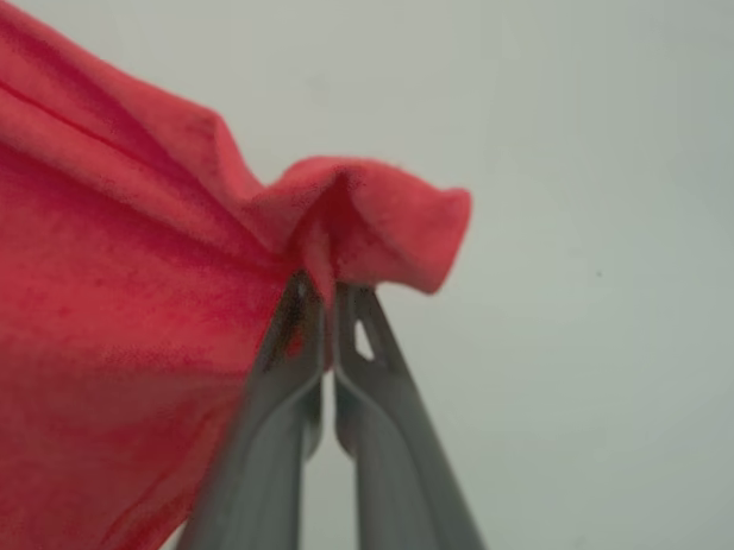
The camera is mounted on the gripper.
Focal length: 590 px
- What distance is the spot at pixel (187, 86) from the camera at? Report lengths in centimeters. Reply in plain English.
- In this image, the depth of the spot at pixel (187, 86) is roughly 31.9 cm.
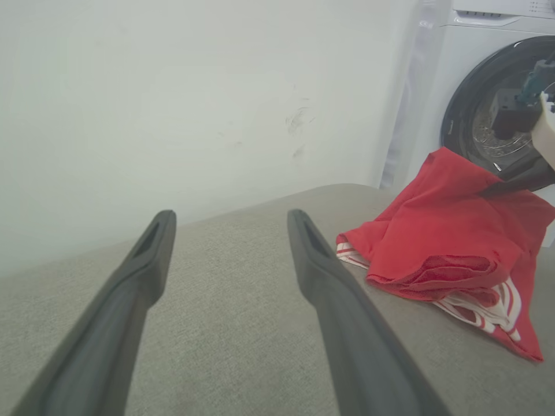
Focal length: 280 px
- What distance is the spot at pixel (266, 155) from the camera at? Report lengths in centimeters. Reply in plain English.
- In this image, the depth of the spot at pixel (266, 155) is roughly 74.0 cm.
